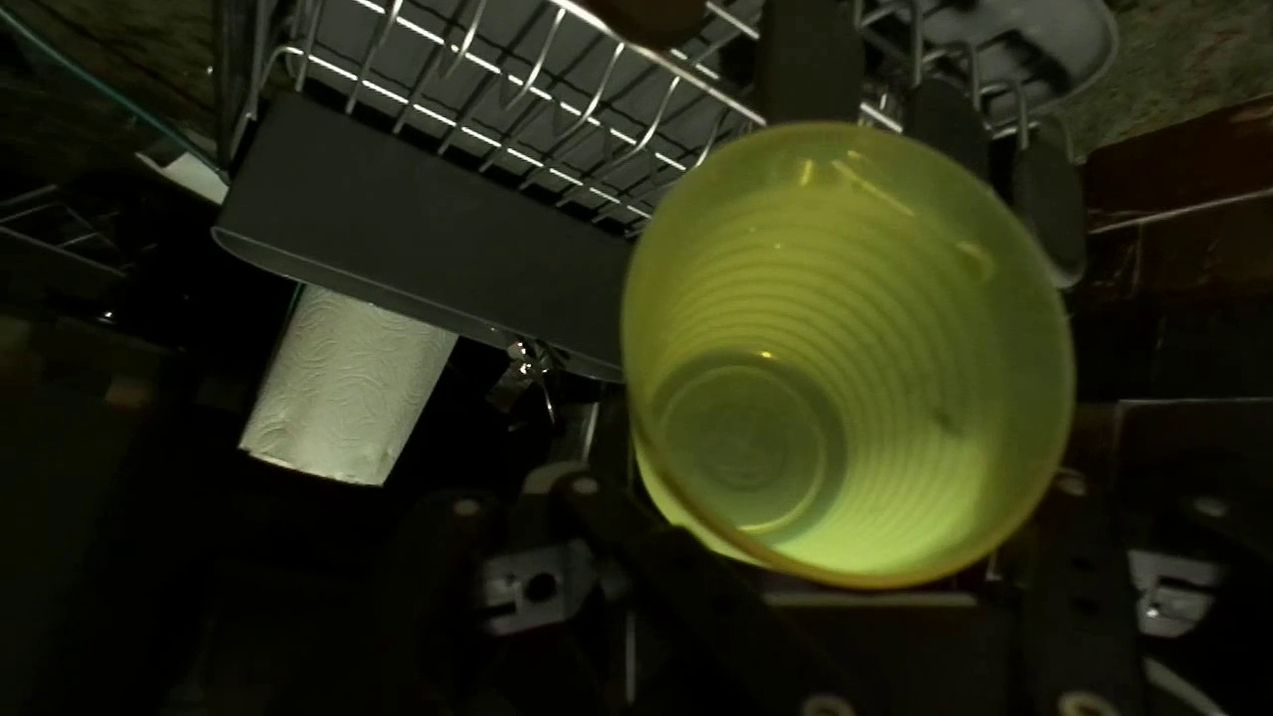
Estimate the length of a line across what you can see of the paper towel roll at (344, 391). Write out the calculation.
True span: about 12.9 cm
Edges: (273, 362), (416, 420)
Span in the image = sqrt((416 - 273)^2 + (420 - 362)^2) = 154 px
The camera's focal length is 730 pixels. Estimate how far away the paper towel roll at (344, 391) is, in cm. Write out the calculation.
Depth = focal length * true span / span in the image = 730 * 12.9 / 154 = 61.1 cm
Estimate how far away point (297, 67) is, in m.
0.442
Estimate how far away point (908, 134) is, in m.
0.238
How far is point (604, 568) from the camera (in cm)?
10.0
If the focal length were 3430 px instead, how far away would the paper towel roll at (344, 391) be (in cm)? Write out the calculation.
Depth = focal length * true span / span in the image = 3430 * 12.9 / 154 = 287.3 cm
